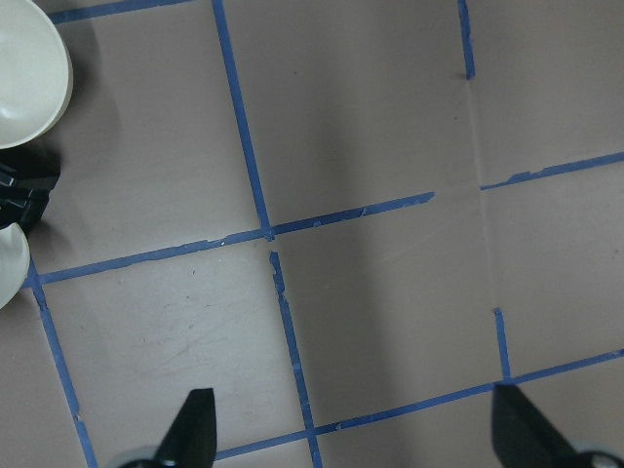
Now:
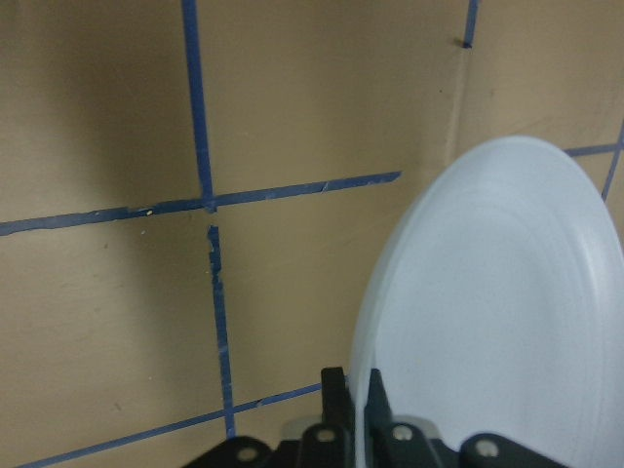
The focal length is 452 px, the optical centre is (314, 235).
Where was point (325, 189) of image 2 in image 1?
[363, 214]
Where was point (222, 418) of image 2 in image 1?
[305, 440]
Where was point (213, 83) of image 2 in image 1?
[260, 140]
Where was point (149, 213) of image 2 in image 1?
[223, 243]
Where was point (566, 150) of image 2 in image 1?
[615, 152]
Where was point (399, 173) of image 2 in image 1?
[432, 193]
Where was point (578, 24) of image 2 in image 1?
[583, 38]
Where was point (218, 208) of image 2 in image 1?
[276, 236]
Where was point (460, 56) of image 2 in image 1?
[466, 86]
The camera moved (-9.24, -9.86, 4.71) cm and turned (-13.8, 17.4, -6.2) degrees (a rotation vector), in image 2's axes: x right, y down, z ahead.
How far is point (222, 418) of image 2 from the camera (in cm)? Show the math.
Match in image 1: (305, 440)
Lens distortion: small
With the camera's turn undone = (305, 440) rotated by (13.8, -17.4, 6.2) degrees = (152, 318)
Disparity in y = 318 - 418 = -100 px
Pixels from centre = 318 - 235 = 83 px
Depth = (focal length · move down - pixels from centre · move ahead) / disparity = (452 · (-9.86) - 83 · 4.71) / (-100) = (-4456.72 - 390.93) / (-100) = -4847.65 / (-100) = 48.5 cm
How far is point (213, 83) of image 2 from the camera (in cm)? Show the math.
Match in image 1: (260, 140)
Lens distortion: small
With the camera's turn undone = (260, 140) rotated by (13.8, -17.4, 6.2) degrees = (118, -13)
Disparity in y = -13 - 83 = -96 px
Pixels from centre = -13 - 235 = -248 px
Depth = (focal length · move down - pixels from centre · move ahead) / disparity = (452 · (-9.86) - (-248) · 4.71) / (-96) = (-4456.72 - (-1168.08)) / (-96) = -3288.64 / (-96) = 34.3 cm
